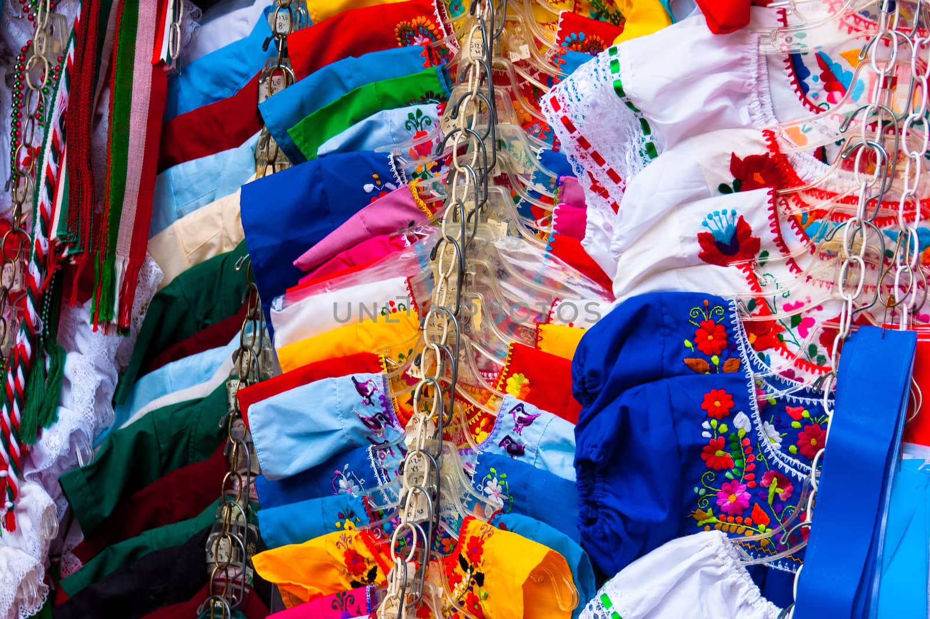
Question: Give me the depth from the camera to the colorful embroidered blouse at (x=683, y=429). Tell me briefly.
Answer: Maybe 1.06m.

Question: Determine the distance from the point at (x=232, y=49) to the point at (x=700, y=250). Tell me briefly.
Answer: Around 0.65m, point to point.

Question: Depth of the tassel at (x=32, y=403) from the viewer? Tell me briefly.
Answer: Depth: 1.39m.

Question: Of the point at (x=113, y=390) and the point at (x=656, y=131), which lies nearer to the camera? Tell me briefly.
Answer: The closer one is the point at (x=656, y=131).

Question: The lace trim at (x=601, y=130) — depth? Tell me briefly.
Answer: Depth: 1.17m.

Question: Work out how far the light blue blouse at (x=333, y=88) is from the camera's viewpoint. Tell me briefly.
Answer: Somewhere near 1.32m.

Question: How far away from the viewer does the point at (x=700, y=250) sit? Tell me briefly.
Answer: The point at (x=700, y=250) sits about 1.10m away.

